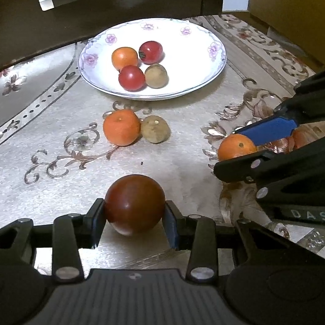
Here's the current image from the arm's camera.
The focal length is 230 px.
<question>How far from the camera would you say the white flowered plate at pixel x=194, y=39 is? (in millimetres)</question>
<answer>It's about 285mm away.</answer>
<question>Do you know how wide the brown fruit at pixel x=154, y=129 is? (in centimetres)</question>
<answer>Roughly 2.5cm.</answer>
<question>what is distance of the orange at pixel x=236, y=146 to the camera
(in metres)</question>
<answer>0.155m from the camera.</answer>
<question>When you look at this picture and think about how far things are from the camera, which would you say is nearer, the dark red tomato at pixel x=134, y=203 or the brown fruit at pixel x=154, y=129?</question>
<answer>Pretty sure it's the dark red tomato.</answer>
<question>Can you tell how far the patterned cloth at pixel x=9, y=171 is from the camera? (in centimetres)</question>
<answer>Roughly 21.5cm.</answer>
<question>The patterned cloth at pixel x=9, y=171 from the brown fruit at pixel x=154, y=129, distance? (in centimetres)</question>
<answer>Best guess: 15.4cm.</answer>
